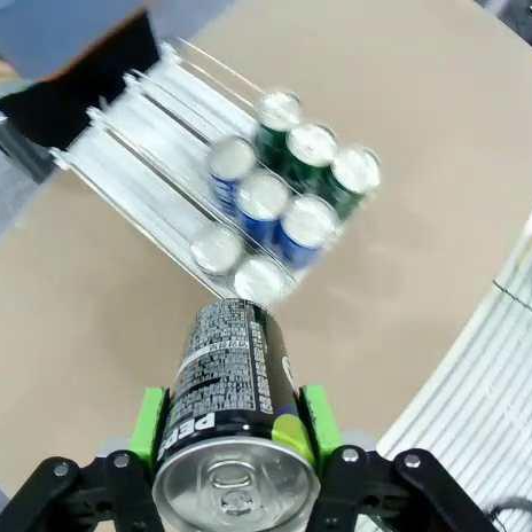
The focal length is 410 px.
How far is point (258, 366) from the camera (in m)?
0.137
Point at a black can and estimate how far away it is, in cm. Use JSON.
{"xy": [236, 476], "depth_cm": 10.4}
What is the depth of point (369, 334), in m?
0.512
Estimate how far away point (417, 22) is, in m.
0.577
